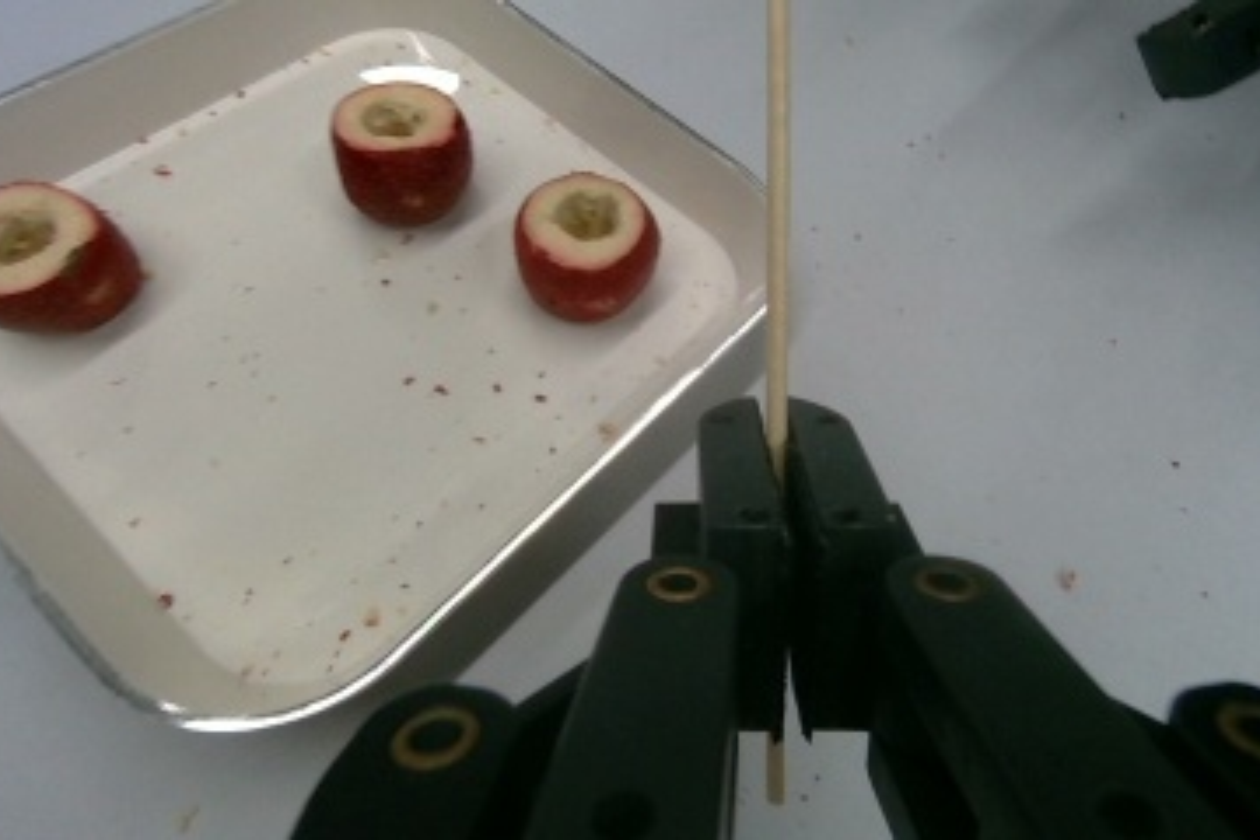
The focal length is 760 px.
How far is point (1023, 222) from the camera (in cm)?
20.1
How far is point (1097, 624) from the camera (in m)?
0.151
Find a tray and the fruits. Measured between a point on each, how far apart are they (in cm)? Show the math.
Tray: pixel (299, 474), depth: about 14.5 cm
Fruits: pixel (586, 246), depth: about 15.4 cm
Offset across the image: about 7.0 cm
Depth offset = 15.4 - 14.5 = 0.9 cm
Distance = sqrt(offset across the image^2 + depth offset^2) = sqrt(7.0^2 + 0.9^2) = 7.1 cm
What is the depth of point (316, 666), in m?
0.130
